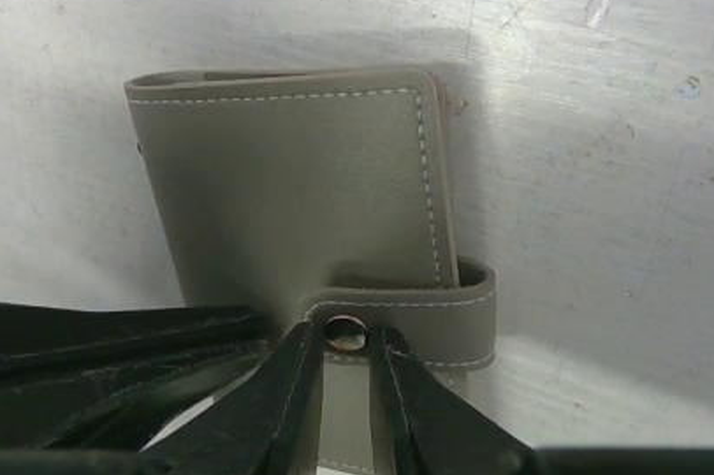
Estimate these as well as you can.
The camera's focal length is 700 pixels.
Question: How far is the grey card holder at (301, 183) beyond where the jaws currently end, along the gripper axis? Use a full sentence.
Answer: The remaining forward travel before the fingers are even with the grey card holder at (301, 183) is 2.3 cm.

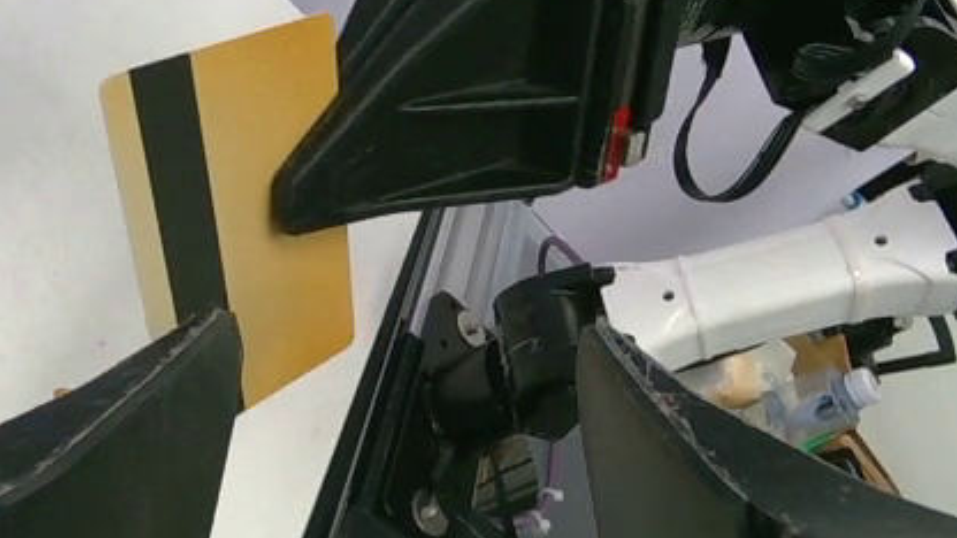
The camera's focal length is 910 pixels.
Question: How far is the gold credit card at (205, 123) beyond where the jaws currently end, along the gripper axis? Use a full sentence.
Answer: The remaining forward travel before the fingers are even with the gold credit card at (205, 123) is 4.3 cm.

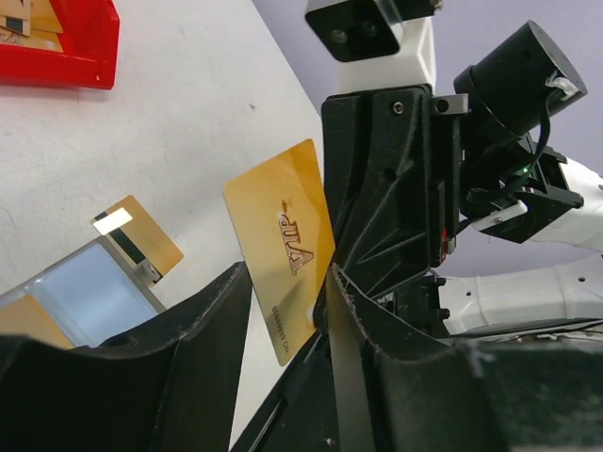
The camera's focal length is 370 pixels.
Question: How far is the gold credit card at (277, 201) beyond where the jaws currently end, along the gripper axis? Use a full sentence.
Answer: The remaining forward travel before the fingers are even with the gold credit card at (277, 201) is 2.0 cm.

